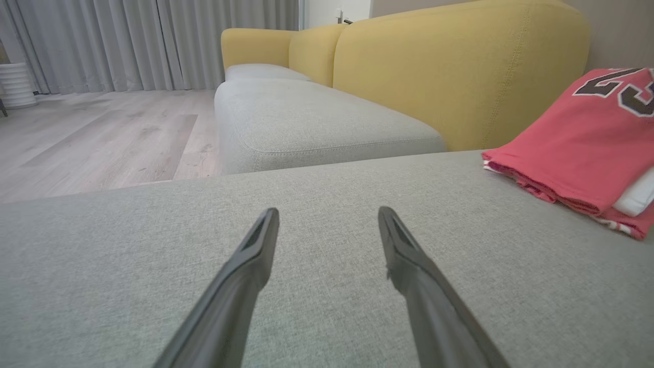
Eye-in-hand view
(1) What's the camera's distance to the spot at pixel (155,124) (inches)? Tell me briefly.
Solution: 66.5 inches or so.
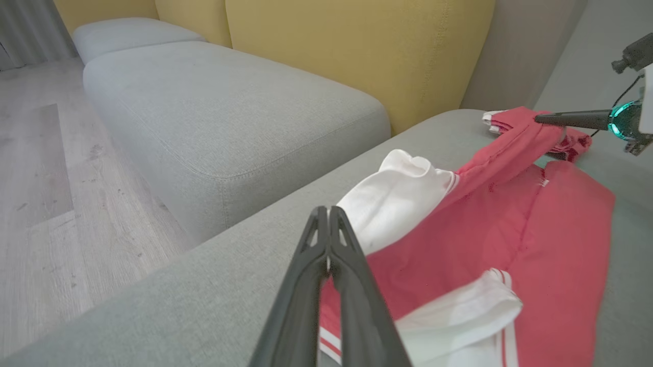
(2) What's the camera's distance to the spot at pixel (90,189) (inches)? Tell me briefly.
Solution: 33.9 inches or so.
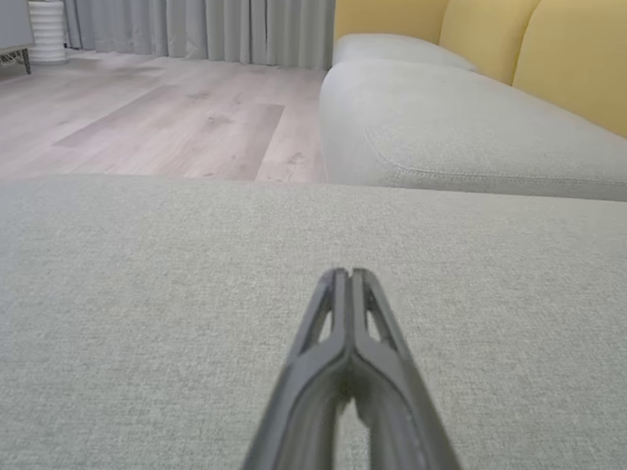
(3) What's the camera's distance to the spot at pixel (520,159) (inches)? Tell me briefly.
Solution: 26.3 inches or so.
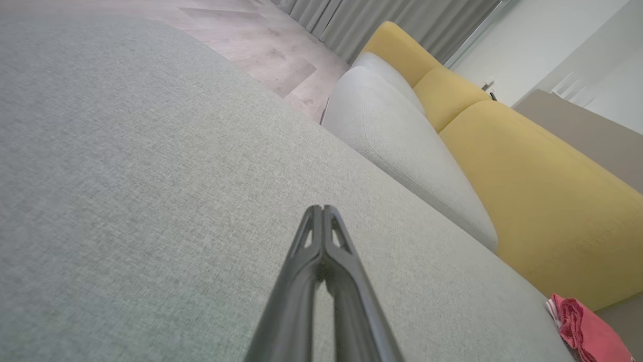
(4) What's the camera's distance to the spot at pixel (366,78) (inches)? Tell me briefly.
Solution: 47.2 inches or so.
